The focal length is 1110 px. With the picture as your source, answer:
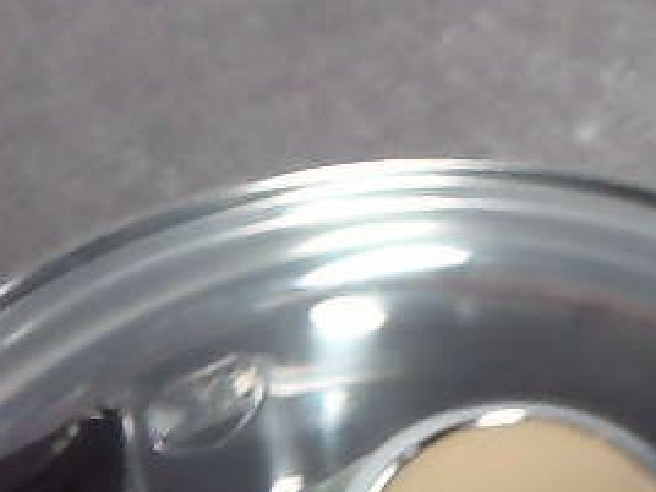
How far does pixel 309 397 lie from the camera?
0.232 meters

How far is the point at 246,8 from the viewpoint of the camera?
52.0 cm

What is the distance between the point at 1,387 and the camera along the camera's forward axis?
0.218 metres

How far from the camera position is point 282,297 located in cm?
23.6

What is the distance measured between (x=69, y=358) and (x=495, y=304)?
0.087 m

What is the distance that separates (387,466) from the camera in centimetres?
14.3

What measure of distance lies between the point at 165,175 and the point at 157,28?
0.096m

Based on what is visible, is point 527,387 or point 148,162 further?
point 148,162

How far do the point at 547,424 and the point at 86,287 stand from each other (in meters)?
0.118

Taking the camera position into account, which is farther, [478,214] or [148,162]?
[148,162]

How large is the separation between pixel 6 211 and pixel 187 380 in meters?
0.233

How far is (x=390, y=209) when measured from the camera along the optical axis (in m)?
0.244

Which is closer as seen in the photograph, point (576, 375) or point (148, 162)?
point (576, 375)

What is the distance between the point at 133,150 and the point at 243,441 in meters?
0.251

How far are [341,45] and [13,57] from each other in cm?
13.8

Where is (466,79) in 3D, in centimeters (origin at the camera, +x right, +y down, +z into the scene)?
(6.0, -7.3, 48.4)

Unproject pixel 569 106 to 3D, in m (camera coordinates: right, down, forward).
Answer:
(0.103, -0.060, 0.469)

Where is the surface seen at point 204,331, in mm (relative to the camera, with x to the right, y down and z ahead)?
(-24, 17, 231)

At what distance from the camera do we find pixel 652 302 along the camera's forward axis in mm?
236

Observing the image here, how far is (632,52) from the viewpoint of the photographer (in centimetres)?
49.3

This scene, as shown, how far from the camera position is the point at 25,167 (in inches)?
17.85
